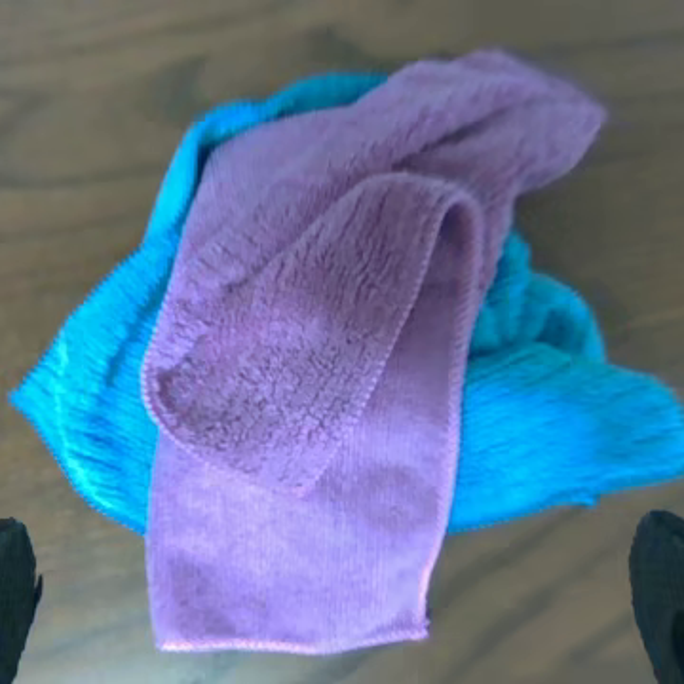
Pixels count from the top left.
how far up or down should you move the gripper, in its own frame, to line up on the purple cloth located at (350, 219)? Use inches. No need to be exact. up: 1 in
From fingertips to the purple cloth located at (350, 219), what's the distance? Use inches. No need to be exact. around 5 in
